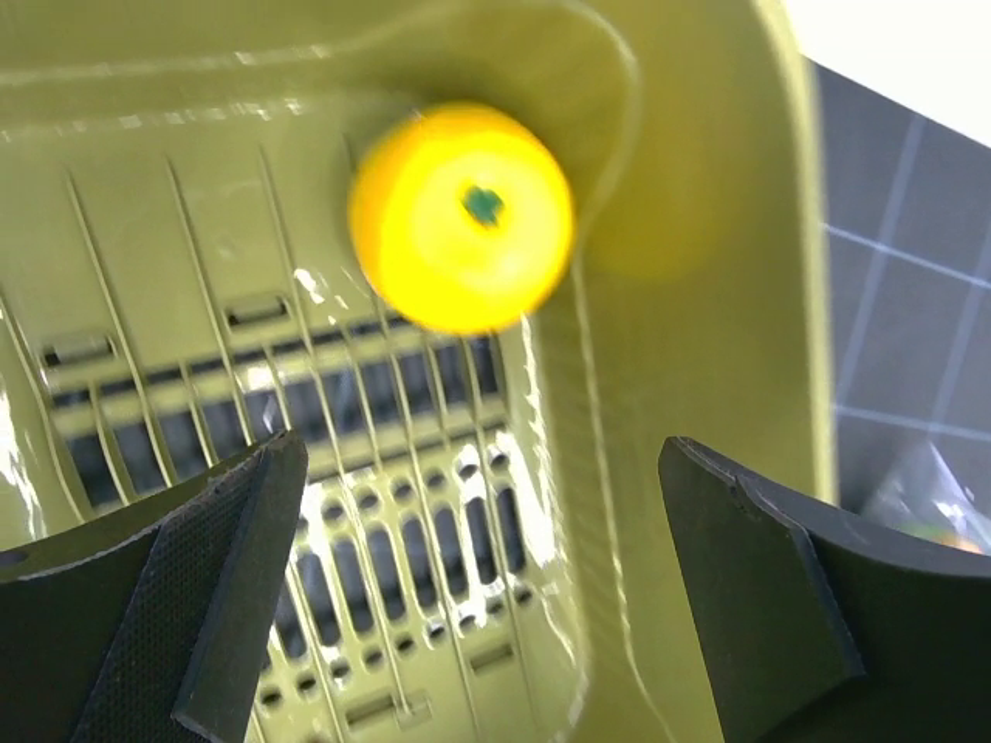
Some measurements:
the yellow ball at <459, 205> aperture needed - 0.075m
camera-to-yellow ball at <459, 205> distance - 0.188m
